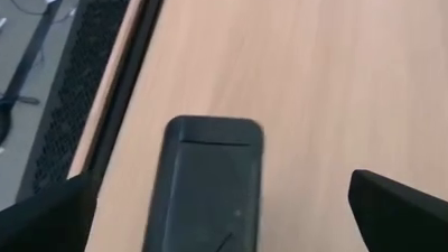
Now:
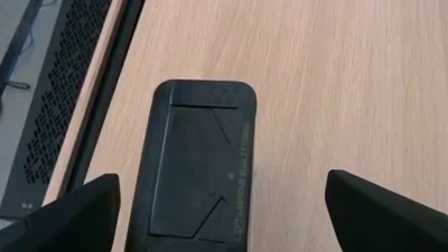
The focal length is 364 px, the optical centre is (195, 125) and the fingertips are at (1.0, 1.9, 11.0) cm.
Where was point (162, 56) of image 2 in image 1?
[172, 83]
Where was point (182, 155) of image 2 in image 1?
[191, 191]
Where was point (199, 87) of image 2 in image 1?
[209, 124]
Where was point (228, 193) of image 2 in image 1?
[236, 230]
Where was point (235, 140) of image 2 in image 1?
[244, 178]
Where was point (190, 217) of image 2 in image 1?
out of view
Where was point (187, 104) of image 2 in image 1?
[197, 140]
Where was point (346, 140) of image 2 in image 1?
[353, 162]
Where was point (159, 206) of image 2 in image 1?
[169, 241]
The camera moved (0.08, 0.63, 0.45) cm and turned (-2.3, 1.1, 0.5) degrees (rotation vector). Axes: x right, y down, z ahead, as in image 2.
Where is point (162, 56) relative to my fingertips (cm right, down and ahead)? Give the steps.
In image 1: (172, 83)
Lens distortion: small
Without the rotation = (172, 83) rotated by (2.3, -1.1, -0.5) degrees = (164, 68)
Shift in y = 68 − 56 = 12 px
Pixels from centre = 68 − 125 = -57 px
Depth = (focal length × move down − pixels from centre × move ahead) ÷ shift = (364 × 0.63 − (-57) × 0.45) ÷ 12 = (229.32 − (-25.65)) ÷ 12 = 254.97 ÷ 12 = 21.2 cm
Right of the camera = (x − centre x) × depth ÷ focal length = (162 − 195) × 21.2 ÷ 364 = -1.9 cm
Down from the camera = (y − centre y) × depth ÷ focal length = (56 − 125) × 21.2 ÷ 364 = -4.0 cm
From the fingertips = (right, down, depth) − fingertips = (-1.9, -4.0, 21.2) − (1.0, 1.9, 11.0) = (-2.9, -5.9, 10.2) cm
Is that point where the fingertips would close? no
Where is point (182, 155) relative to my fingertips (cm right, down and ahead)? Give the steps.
In image 1: (191, 191)
Lens distortion: small
Without the rotation = (191, 191) rotated by (2.3, -1.1, -0.5) degrees = (185, 176)
Shift in y = 176 − 155 = 21 px
Pixels from centre = 176 − 125 = 51 px
Depth = (focal length × move down − pixels from centre × move ahead) ÷ shift = (364 × 0.63 − 51 × 0.45) ÷ 21 = (229.32 − 22.95) ÷ 21 = 206.37 ÷ 21 = 9.8 cm
Right of the camera = (x − centre x) × depth ÷ focal length = (182 − 195) × 9.8 ÷ 364 = -0.4 cm
Down from the camera = (y − centre y) × depth ÷ focal length = (155 − 125) × 9.8 ÷ 364 = 0.8 cm
From the fingertips = (right, down, depth) − fingertips = (-0.4, 0.8, 9.8) − (1.0, 1.9, 11.0) = (-1.4, -1.1, -1.2) cm
Is that point where the fingertips would close? maybe
